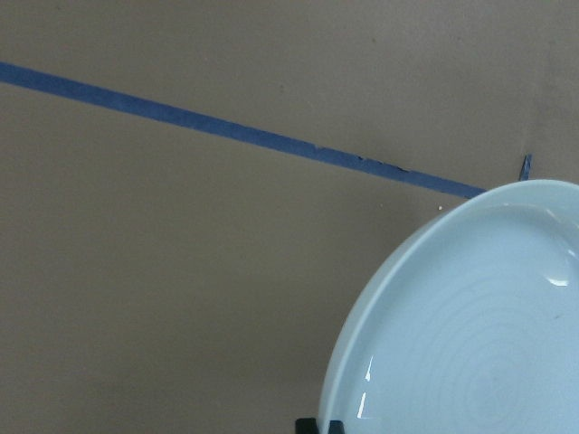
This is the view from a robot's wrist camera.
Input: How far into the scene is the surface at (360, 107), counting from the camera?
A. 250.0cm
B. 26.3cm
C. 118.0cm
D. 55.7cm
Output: B
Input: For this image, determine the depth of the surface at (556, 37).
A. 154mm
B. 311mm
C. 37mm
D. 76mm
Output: B
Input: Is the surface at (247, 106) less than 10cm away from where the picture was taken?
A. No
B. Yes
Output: A
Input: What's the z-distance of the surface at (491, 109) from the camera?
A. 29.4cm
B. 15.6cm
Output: A
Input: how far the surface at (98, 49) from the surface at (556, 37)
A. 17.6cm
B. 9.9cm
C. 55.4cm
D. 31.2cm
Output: D
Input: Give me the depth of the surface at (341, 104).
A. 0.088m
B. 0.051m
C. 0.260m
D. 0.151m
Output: C
